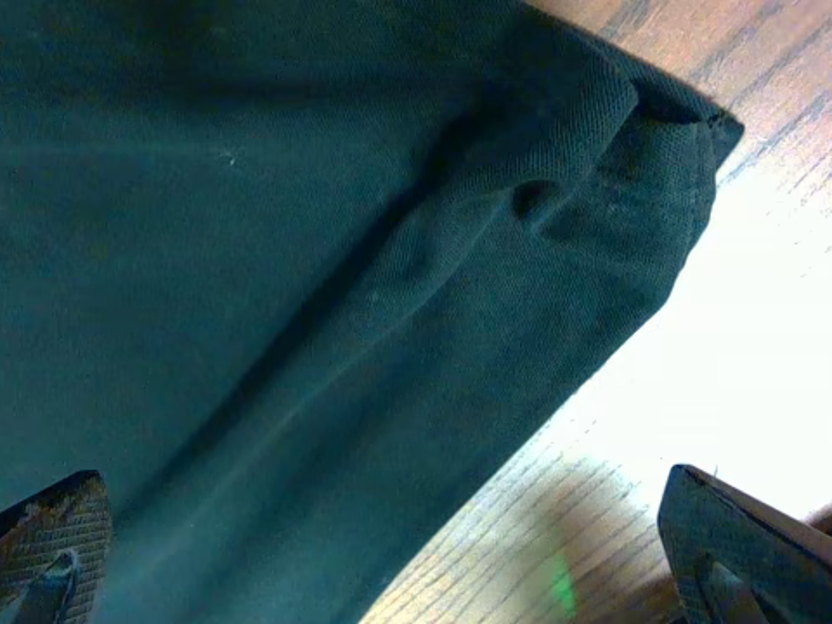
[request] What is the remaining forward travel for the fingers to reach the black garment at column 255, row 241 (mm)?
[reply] The black garment at column 255, row 241: 100 mm.
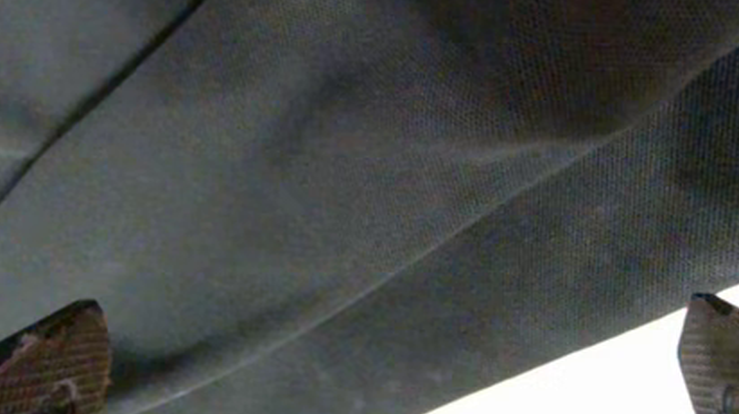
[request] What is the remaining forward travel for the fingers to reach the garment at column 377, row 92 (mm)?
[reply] The garment at column 377, row 92: 57 mm.
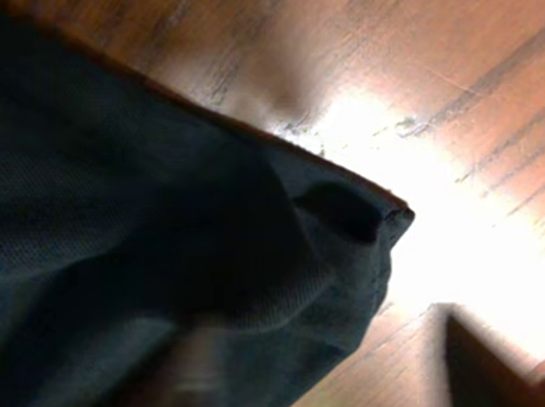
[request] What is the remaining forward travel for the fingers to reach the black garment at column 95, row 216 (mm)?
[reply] The black garment at column 95, row 216: 21 mm.
